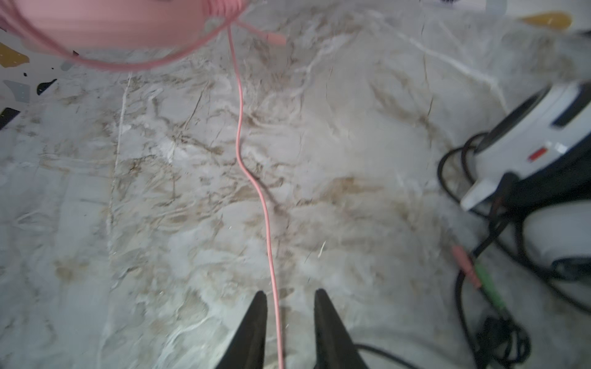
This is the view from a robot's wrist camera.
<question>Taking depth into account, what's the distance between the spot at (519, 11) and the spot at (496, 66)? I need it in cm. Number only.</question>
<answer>12.5</answer>
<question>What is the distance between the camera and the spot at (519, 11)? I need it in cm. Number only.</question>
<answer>30.5</answer>
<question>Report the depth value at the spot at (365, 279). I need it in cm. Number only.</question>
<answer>20.6</answer>
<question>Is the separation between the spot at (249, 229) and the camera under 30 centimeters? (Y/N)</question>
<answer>Y</answer>
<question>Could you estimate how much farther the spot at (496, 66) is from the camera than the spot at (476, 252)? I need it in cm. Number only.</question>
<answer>7.3</answer>
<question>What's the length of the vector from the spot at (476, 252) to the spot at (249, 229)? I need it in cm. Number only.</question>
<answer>23.0</answer>
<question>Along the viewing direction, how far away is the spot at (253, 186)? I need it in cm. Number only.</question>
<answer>26.3</answer>
